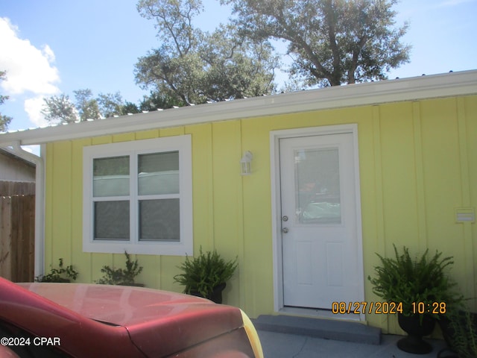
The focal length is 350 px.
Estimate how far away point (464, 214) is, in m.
3.42
